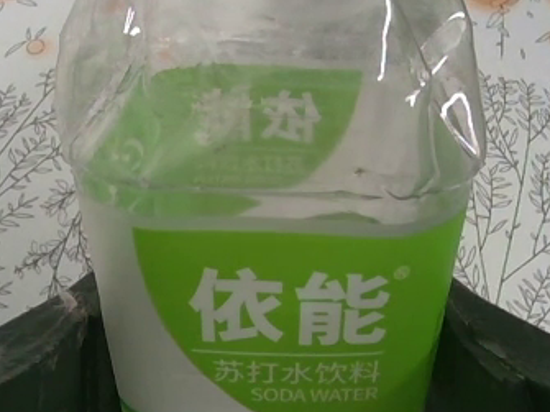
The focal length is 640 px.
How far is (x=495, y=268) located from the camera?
0.253 m

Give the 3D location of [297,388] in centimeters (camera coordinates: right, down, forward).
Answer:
(0.3, 2.6, 9.2)

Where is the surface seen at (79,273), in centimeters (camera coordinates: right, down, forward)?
(-7.5, 2.6, 24.7)

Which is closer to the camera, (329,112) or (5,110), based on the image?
(329,112)

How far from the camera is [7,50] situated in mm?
289

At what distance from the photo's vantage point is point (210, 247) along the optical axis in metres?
0.079

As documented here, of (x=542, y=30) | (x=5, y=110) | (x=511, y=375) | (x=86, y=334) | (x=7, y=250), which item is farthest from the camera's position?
(x=542, y=30)

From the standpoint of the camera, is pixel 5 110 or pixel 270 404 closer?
pixel 270 404

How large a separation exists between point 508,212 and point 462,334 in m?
0.184

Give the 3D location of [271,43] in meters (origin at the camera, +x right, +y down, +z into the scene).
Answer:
(0.000, -0.021, 0.080)

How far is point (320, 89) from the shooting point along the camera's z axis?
7.8 cm

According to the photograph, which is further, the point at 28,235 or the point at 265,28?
the point at 28,235

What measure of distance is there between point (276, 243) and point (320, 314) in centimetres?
1.2

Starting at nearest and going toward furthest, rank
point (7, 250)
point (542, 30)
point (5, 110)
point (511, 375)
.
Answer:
point (511, 375) < point (7, 250) < point (5, 110) < point (542, 30)

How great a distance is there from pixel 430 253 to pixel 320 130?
0.022 metres

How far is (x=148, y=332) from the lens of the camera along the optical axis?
0.291 feet

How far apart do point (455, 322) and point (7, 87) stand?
0.801 ft

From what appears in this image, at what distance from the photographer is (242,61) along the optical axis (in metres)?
0.079

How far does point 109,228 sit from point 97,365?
2.9cm

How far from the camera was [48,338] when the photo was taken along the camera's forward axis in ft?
0.298

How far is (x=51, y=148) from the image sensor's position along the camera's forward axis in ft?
0.883

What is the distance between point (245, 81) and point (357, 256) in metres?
0.025

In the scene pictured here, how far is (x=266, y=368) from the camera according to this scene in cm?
8.9
